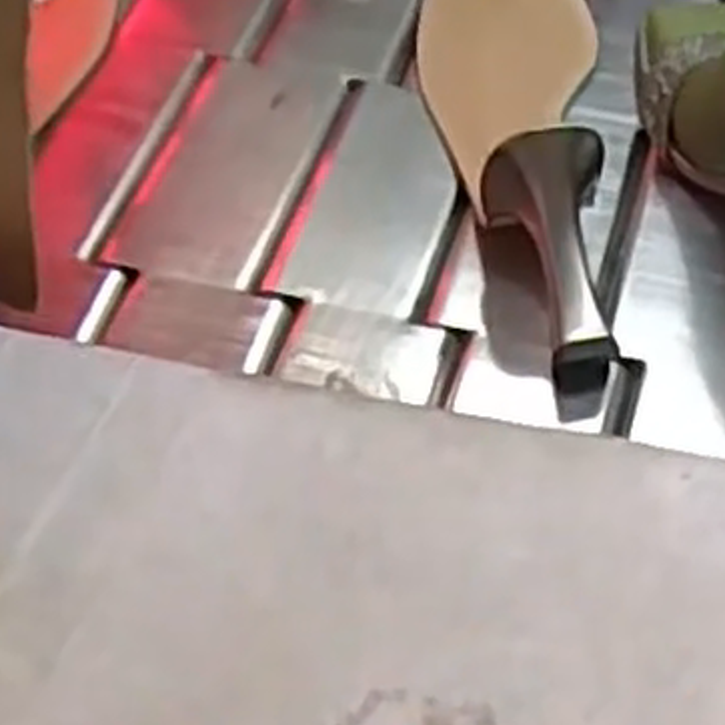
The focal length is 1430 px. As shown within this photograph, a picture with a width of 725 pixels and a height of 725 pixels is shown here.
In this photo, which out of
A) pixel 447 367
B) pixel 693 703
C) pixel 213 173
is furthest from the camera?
pixel 213 173

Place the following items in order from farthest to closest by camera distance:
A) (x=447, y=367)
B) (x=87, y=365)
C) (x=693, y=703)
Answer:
(x=447, y=367)
(x=87, y=365)
(x=693, y=703)

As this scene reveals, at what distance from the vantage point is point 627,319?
0.602 meters

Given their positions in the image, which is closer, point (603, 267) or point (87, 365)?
point (87, 365)

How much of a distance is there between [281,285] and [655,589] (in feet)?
0.710

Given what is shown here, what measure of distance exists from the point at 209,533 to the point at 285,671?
52 mm

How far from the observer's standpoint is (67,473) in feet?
1.423

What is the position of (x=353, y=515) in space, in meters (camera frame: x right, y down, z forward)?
(-0.002, 0.044, 0.416)

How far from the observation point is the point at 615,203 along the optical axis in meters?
0.568

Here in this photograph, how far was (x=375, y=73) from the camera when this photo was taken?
624mm

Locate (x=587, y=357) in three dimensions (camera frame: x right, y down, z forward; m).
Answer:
(0.080, -0.002, 0.504)

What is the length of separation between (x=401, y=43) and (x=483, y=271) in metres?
0.136

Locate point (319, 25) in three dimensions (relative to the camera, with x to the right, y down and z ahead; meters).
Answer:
(-0.018, -0.148, 0.646)

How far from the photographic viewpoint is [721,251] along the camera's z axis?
0.571 m

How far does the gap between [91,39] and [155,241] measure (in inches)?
5.03

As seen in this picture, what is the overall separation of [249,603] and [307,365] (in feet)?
0.452

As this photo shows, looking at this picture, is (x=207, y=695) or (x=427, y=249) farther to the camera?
(x=427, y=249)

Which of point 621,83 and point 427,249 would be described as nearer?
point 427,249

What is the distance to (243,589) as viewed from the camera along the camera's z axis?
403 millimetres

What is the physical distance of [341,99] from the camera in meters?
0.616

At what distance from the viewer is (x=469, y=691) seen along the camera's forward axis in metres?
0.377

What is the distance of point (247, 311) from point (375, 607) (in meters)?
0.177

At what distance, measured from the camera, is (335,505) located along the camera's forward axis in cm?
41.9
